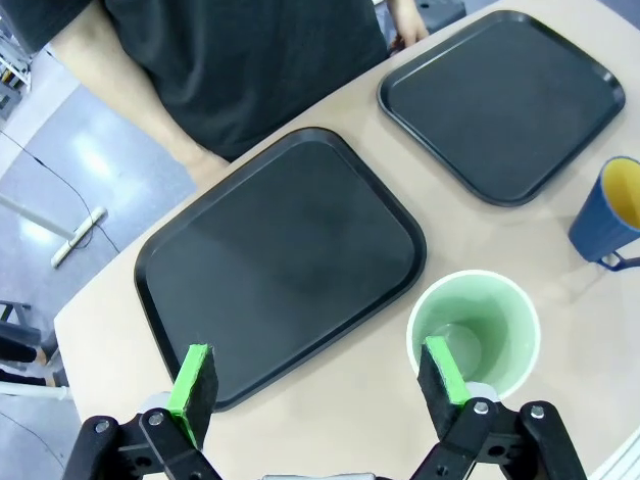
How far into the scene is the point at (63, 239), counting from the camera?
The point at (63, 239) sits about 187.9 cm away.

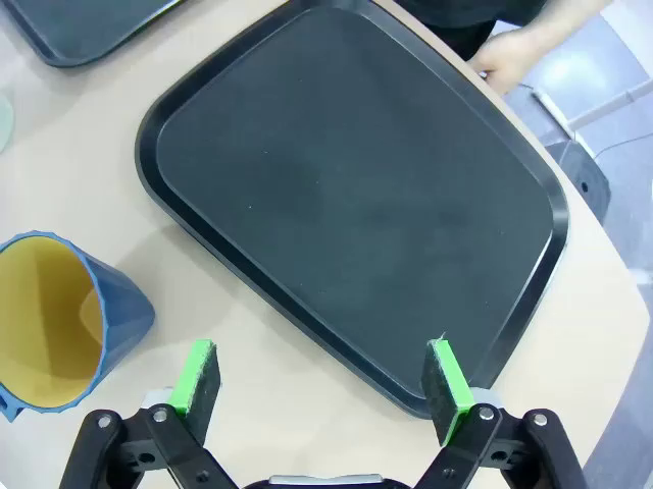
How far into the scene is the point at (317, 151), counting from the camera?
The point at (317, 151) sits about 27.4 cm away.

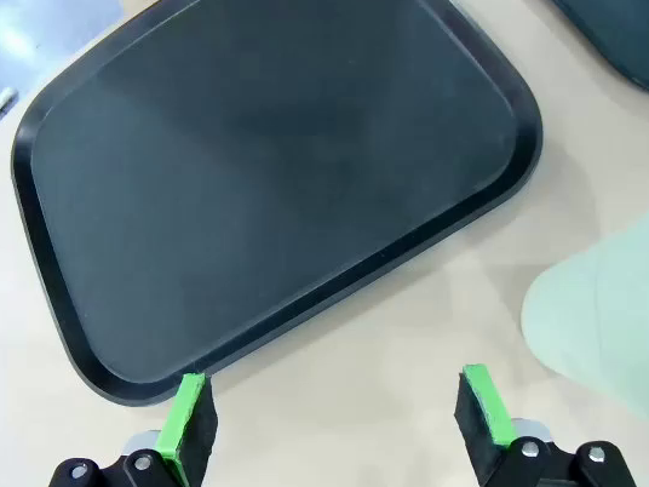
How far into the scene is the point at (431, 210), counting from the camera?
The point at (431, 210) sits about 25.3 cm away.

